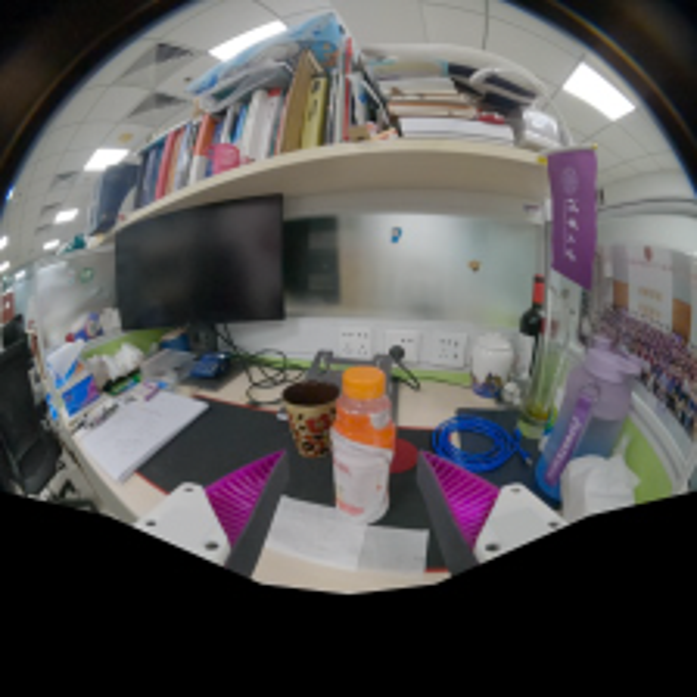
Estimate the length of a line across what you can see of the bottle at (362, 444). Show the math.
Real size ≈ 5.6 cm
Edges: (334, 444), (393, 444)
Apparent size = 393 - 334 = 59 px
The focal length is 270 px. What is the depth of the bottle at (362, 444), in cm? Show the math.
Depth = focal length · real size / apparent size = 270 · 5.6 / 59 = 25.6 cm
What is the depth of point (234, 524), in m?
0.077
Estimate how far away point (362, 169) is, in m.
0.430
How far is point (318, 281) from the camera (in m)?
0.697
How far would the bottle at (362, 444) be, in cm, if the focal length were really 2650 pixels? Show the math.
Depth = focal length · real size / apparent size = 2650 · 5.6 / 59 = 251.5 cm
